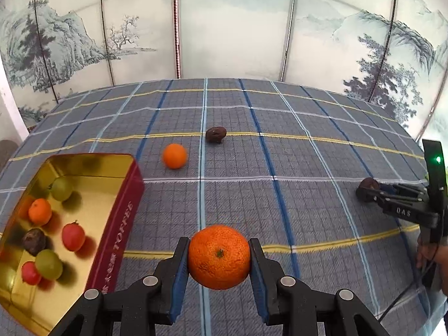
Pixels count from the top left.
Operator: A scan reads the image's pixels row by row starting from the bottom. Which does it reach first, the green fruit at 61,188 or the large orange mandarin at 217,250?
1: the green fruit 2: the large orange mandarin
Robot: 2
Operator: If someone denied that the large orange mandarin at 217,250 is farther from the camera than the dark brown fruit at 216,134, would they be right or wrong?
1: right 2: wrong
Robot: 1
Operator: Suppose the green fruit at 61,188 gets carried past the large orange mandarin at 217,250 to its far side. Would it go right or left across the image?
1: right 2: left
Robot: 1
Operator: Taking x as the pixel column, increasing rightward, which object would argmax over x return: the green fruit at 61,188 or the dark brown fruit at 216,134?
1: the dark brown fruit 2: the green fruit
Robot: 1
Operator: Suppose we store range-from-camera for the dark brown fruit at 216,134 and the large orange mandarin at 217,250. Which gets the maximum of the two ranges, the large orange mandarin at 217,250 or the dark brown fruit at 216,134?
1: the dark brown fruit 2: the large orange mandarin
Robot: 1
